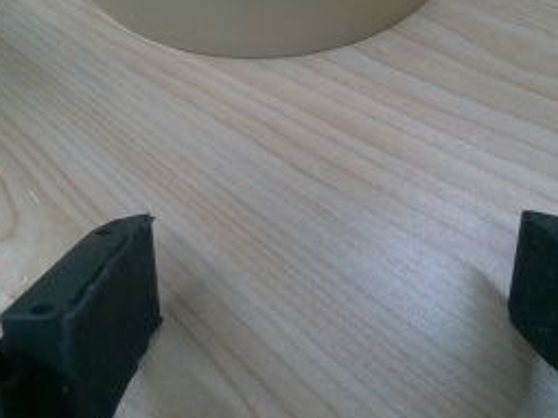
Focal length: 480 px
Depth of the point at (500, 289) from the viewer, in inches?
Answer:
around 4.1 inches
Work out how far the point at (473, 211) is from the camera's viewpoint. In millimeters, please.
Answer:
around 114 millimeters
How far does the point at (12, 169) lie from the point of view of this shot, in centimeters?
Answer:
around 12.3 centimeters
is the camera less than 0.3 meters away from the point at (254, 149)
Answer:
yes
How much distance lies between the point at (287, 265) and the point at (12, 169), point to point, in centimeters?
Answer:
around 7.6 centimeters
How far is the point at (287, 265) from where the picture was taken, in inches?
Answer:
around 4.3 inches
